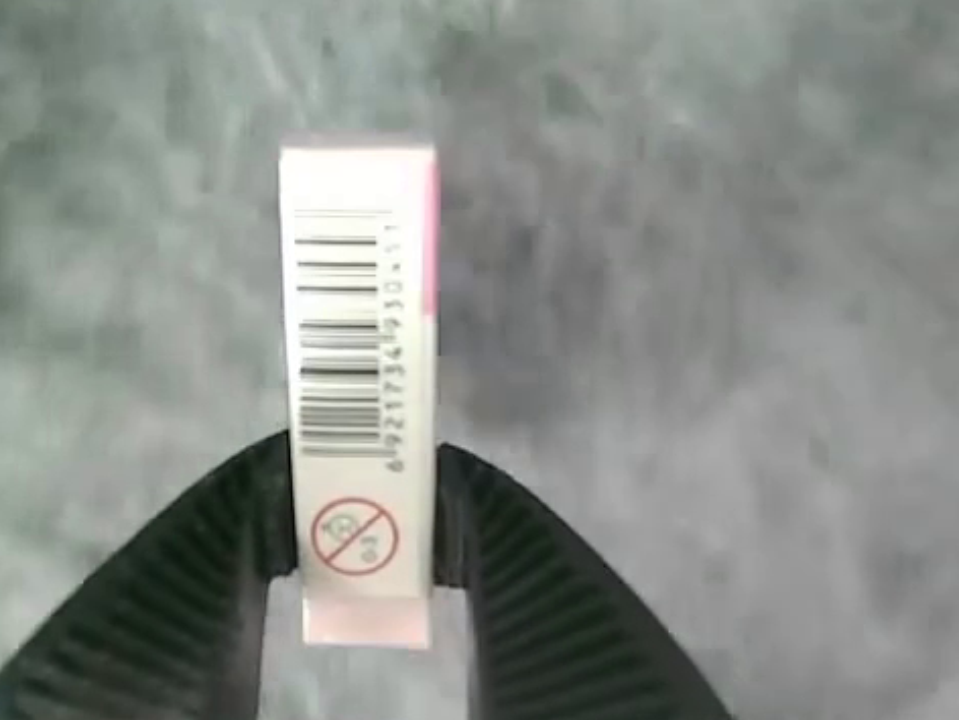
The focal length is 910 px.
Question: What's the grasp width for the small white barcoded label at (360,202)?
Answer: About 1.8 centimeters.

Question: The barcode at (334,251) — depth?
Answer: About 10.3 centimeters.

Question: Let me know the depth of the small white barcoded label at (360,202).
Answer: About 10.1 centimeters.

